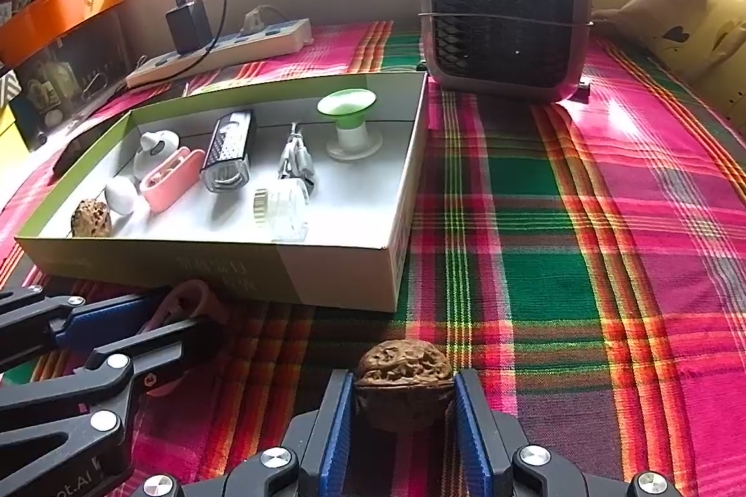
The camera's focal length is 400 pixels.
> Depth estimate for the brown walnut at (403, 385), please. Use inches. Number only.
4.1
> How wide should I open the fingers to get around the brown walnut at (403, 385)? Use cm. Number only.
2.8
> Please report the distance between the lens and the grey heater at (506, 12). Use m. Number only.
0.200
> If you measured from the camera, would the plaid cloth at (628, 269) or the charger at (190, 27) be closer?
plaid cloth
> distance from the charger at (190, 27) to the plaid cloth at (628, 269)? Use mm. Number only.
515
